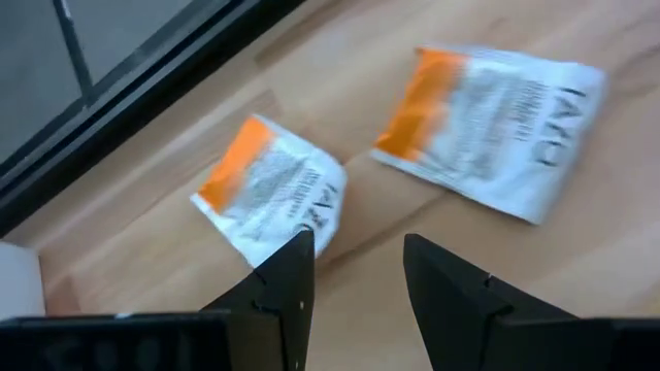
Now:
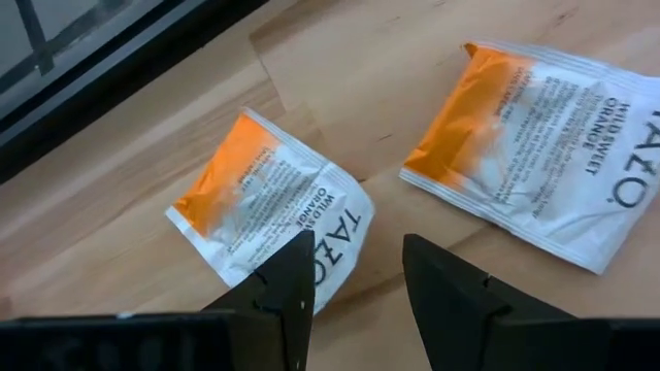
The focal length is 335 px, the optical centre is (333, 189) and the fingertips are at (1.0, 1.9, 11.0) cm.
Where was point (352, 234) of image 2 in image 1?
[333, 202]
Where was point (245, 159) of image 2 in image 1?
[252, 151]
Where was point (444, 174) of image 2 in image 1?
[406, 151]
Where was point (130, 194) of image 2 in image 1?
[163, 187]
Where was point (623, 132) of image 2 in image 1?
[543, 107]
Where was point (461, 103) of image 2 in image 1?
[415, 94]
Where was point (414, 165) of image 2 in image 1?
[382, 146]
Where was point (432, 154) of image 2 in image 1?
[395, 136]
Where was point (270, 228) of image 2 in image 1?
[272, 203]
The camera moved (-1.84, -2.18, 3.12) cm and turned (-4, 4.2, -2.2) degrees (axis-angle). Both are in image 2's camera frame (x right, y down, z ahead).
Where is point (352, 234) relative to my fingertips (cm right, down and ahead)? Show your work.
Match in image 1: (333, 202)
Lens distortion: small
Without the rotation = (333, 202) rotated by (4, -4.2, 2.2) degrees = (308, 178)
Shift in y = 178 − 234 = -56 px
Pixels from centre = 178 − 189 = -11 px
Depth = (focal length × move down − pixels from centre × move ahead) / shift = (335 × (-2.18) − (-11) × 3.12) / (-56) = (-730.3 − (-34.32)) / (-56) = -695.98 / (-56) = 12.4 cm
Right of the camera = (x − centre x) × depth / focal length = (352 − 333) × 12.4 / 335 = 0.7 cm
Down from the camera = (y − centre y) × depth / focal length = (234 − 189) × 12.4 / 335 = 1.7 cm
Offset = (right, down, depth) − fingertips = (0.7, 1.7, 12.4) − (1.0, 1.9, 11.0) = (-0.3, -0.2, 1.4) cm
Between the fingers? maybe
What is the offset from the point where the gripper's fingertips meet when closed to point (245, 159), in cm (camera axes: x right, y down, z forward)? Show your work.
Match in image 1: (252, 151)
Lens distortion: small
Without the rotation = (252, 151) rotated by (4, -4.2, 2.2) degrees = (226, 122)
Shift in y = 122 − 159 = -37 px
Pixels from centre = 122 − 189 = -67 px
Depth = (focal length × move down − pixels from centre × move ahead) / shift = (335 × (-2.18) − (-67) × 3.12) / (-37) = (-730.3 − (-209.04)) / (-37) = -521.26 / (-37) = 14.1 cm
Right of the camera = (x − centre x) × depth / focal length = (245 − 333) × 14.1 / 335 = -3.7 cm
Down from the camera = (y − centre y) × depth / focal length = (159 − 189) × 14.1 / 335 = -1.3 cm
Offset = (right, down, depth) − fingertips = (-3.7, -1.3, 14.1) − (1.0, 1.9, 11.0) = (-4.7, -3.2, 3.1) cm
Between the fingers? no
